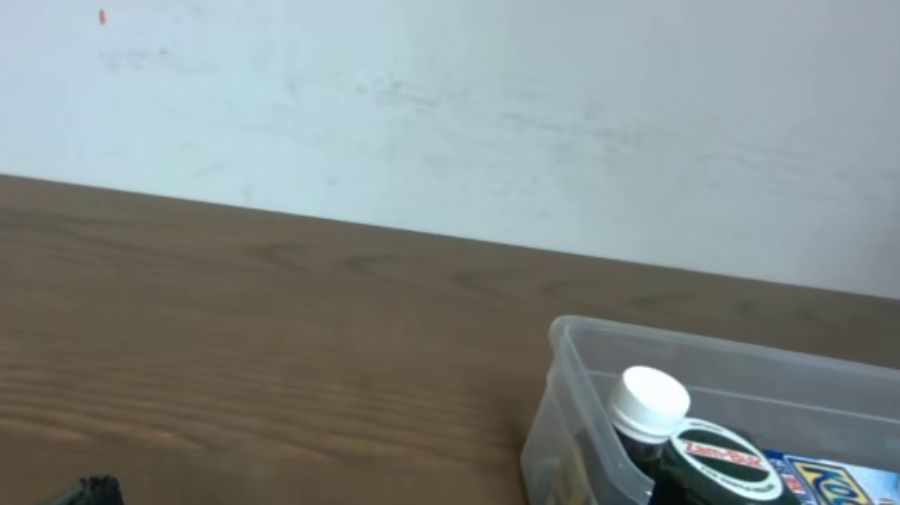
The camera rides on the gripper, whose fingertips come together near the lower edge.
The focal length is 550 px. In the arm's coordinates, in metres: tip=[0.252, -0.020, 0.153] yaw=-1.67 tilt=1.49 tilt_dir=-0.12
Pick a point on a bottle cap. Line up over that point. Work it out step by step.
Bottle cap: at (651, 402)
Going straight down, the gripper lands: below the picture
Offset right in the picture ≈ 0.130 m
Offset up in the picture ≈ 0.113 m
Picture right, in the arm's axes = (cos(yaw), sin(yaw)) = (cos(-1.67), sin(-1.67)) = (-0.099, -0.995)
Picture up, in the arm's axes = (-sin(yaw), cos(yaw)) = (0.995, -0.099)
Move = offset right × picture right + offset up × picture up = 0.130 × (-0.099, -0.995) + 0.113 × (0.995, -0.099) = (0.100, -0.141) m
Target = tip + move = (0.252, -0.020) + (0.100, -0.141) = (0.352, -0.161) m
Distance to move = √(0.100² + (-0.141)²) = 0.173 m
Lined up before the move (within 0.02 m)? 0.173 ≥ 0.02, so no
